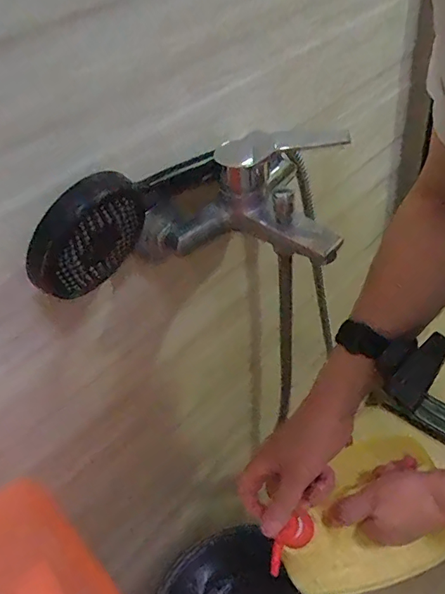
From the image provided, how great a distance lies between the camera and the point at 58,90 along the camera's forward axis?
0.332 meters

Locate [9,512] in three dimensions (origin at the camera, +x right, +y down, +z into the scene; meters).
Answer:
(-0.138, 0.140, 0.300)

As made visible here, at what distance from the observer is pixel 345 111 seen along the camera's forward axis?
2.008 feet

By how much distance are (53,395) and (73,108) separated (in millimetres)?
263

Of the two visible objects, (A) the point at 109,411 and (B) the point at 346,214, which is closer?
(A) the point at 109,411

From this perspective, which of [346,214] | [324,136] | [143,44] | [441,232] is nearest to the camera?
[143,44]

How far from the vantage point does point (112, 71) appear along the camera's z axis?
353 mm

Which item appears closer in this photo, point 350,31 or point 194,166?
point 194,166

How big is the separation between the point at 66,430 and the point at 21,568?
20.6 cm

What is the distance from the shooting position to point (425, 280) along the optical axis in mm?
424

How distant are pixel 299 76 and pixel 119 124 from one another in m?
0.242

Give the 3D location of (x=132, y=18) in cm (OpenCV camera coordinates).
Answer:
(-6.7, -20.8, 34.4)

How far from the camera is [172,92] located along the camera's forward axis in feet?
1.317

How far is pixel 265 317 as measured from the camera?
70.6 centimetres

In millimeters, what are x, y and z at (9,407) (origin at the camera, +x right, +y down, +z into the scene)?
(-193, 100, 418)

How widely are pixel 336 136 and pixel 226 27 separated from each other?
25.7cm

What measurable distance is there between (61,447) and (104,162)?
0.300m

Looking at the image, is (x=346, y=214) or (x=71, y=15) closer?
(x=71, y=15)

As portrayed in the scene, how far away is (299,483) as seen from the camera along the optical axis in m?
0.415

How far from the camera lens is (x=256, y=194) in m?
0.422

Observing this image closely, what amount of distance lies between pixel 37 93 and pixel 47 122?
0.019 m

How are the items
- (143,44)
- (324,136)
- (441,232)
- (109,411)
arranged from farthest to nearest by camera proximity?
(324,136) → (109,411) → (441,232) → (143,44)

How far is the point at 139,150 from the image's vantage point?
1.312 ft
